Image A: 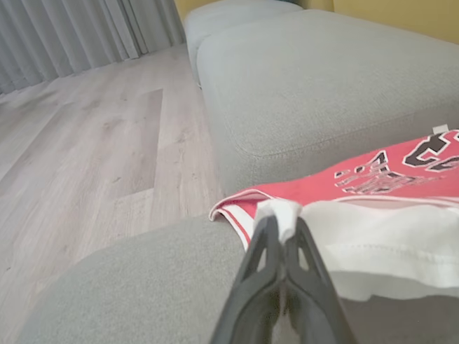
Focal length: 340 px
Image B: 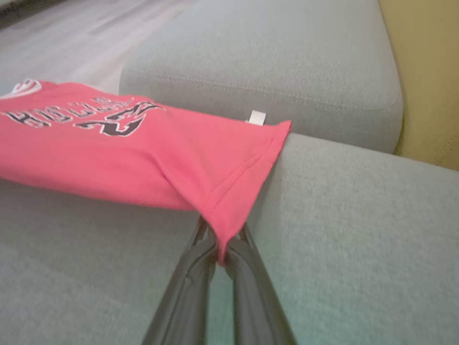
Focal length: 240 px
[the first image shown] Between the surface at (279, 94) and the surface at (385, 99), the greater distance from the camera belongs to the surface at (279, 94).
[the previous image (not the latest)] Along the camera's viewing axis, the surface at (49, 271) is 99.0 centimetres out.
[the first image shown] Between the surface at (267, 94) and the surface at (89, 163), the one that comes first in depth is the surface at (267, 94).
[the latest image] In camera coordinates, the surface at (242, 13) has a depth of 64.6 centimetres.
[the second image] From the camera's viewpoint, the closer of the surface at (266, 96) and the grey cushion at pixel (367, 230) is the grey cushion at pixel (367, 230).
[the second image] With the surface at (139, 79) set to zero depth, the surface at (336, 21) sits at 13.3 centimetres.
